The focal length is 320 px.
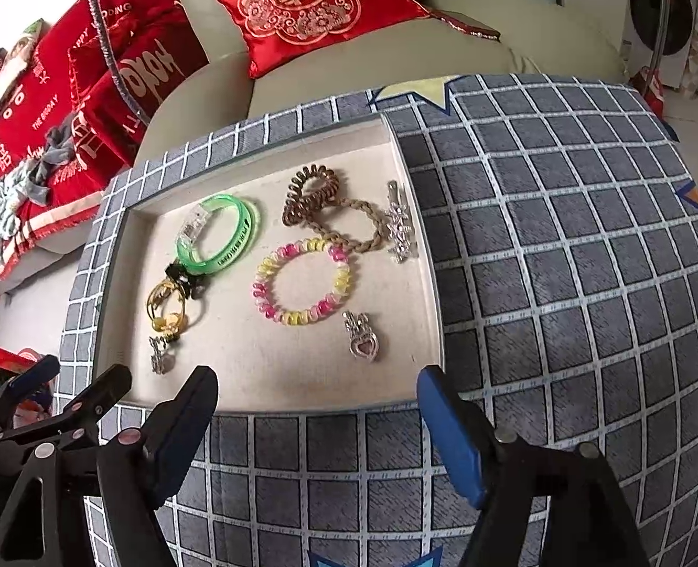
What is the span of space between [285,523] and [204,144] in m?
0.400

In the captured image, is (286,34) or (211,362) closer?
(211,362)

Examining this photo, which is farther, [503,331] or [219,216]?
[219,216]

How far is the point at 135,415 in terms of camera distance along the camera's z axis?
0.229 meters

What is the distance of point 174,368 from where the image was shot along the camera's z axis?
0.232 m

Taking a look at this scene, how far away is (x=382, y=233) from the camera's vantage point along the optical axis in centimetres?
22.3

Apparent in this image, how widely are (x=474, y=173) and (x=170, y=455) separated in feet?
0.836

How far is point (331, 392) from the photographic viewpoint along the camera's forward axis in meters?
0.196

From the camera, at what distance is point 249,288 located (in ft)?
0.783

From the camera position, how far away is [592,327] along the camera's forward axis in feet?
0.544

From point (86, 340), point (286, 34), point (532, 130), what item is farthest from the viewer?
point (286, 34)

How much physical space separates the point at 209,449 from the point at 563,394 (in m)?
0.247

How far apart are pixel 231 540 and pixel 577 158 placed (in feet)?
1.336

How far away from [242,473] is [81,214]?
3.764 feet

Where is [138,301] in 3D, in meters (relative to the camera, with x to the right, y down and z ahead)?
(-0.208, 0.018, 0.272)

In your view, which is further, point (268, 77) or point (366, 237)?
point (268, 77)

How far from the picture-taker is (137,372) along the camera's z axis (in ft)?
0.794

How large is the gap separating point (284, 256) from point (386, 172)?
4.16 inches

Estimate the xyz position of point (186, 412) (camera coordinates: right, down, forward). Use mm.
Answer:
(-47, 38, 80)

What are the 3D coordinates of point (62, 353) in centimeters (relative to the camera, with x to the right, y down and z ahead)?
(-37.1, 9.3, 29.0)

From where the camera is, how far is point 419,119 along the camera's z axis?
26.5 centimetres

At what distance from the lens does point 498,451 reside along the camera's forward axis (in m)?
0.066

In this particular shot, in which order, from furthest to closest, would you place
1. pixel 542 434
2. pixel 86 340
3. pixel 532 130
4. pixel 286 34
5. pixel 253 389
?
1. pixel 286 34
2. pixel 86 340
3. pixel 532 130
4. pixel 253 389
5. pixel 542 434
